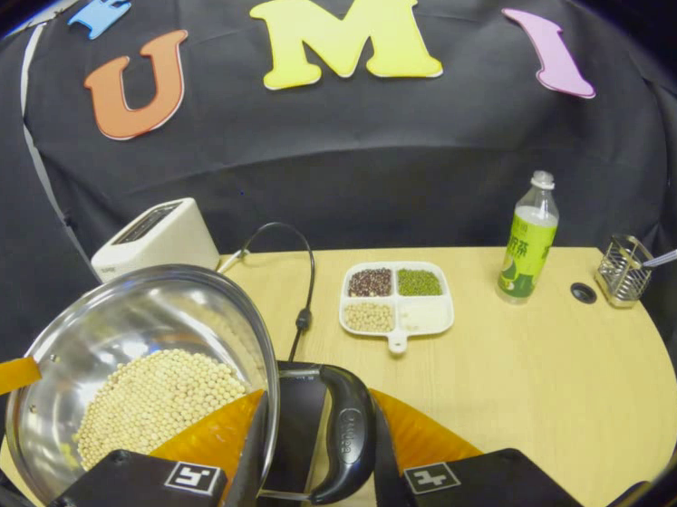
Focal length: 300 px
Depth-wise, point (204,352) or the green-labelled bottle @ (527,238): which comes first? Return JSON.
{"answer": "point (204,352)"}
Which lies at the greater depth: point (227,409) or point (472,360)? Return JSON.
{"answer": "point (472,360)"}
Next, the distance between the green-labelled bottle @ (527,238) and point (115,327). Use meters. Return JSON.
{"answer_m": 0.481}
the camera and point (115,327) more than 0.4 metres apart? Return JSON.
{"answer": false}
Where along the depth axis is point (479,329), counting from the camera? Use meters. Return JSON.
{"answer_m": 0.352}
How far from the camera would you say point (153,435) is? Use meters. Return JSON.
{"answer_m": 0.142}
